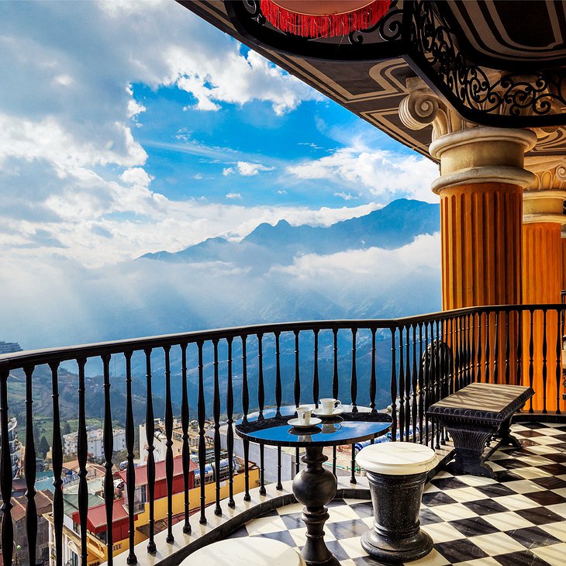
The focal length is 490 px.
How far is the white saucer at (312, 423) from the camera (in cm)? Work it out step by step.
Edge pixels: (287, 423), (321, 422)
Physical size ~ 15.6 cm
Size in pixels = sqrt((321 - 287)**2 + (423 - 422)**2) = 34 px
Depth = focal length * physical size / size in pixels = 490 * 15.6 / 34 = 224.8 cm
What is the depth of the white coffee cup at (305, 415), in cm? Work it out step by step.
Edge pixels: (304, 405), (304, 426)
Physical size ~ 9.4 cm
Size in pixels = 426 - 405 = 21 px
Depth = focal length * physical size / size in pixels = 490 * 9.4 / 21 = 219.3 cm
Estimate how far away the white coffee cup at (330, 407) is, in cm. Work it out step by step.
Edge pixels: (318, 406), (341, 406)
Physical size ~ 11.2 cm
Size in pixels = 341 - 318 = 23 px
Depth = focal length * physical size / size in pixels = 490 * 11.2 / 23 = 238.6 cm
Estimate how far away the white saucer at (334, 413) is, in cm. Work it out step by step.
Edge pixels: (312, 411), (342, 412)
Physical size ~ 14.9 cm
Size in pixels = sqrt((342 - 312)**2 + (412 - 411)**2) = 30 px
Depth = focal length * physical size / size in pixels = 490 * 14.9 / 30 = 243.4 cm
